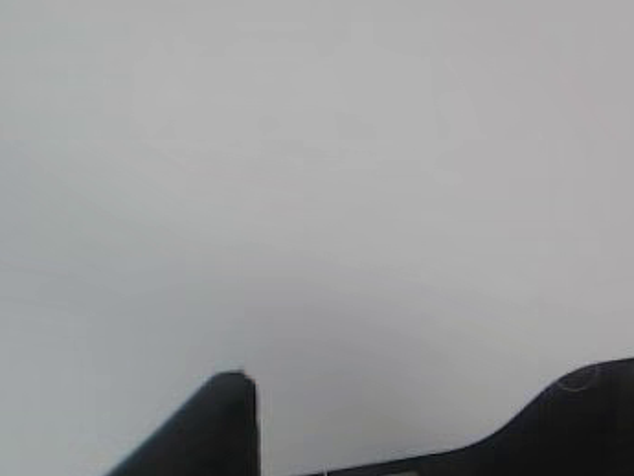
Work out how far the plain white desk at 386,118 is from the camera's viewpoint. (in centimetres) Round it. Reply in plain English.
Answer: Estimated at 35 cm.
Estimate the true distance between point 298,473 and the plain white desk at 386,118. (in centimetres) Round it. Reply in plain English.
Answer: About 14 cm.
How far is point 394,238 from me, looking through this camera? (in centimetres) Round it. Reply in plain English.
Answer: 35 cm from the camera.
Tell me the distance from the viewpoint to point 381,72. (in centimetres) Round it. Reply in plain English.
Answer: Point 381,72 sits about 35 cm away.
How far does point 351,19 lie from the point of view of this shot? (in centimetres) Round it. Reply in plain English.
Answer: 34 cm from the camera.
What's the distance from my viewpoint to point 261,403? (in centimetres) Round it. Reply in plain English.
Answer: Depth: 35 cm.
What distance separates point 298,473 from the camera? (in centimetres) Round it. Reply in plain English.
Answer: Its depth is about 35 cm.
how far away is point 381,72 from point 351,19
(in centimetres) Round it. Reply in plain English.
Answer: roughly 2 cm
